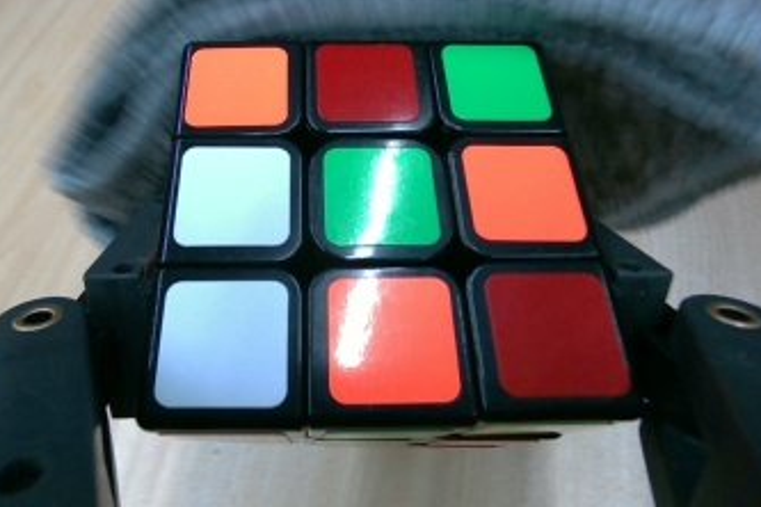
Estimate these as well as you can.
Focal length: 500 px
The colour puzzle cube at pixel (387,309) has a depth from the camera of 3 inches.
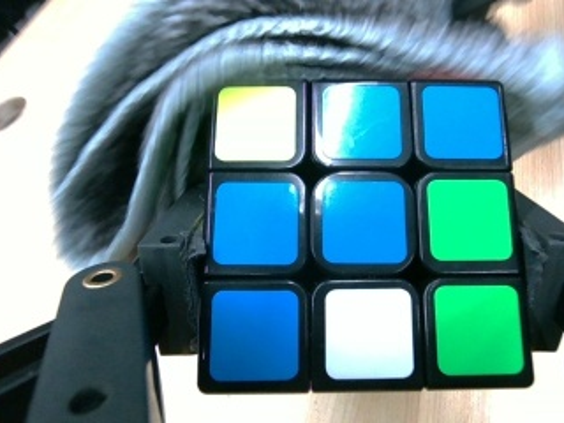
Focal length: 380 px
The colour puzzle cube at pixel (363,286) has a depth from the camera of 3 inches.
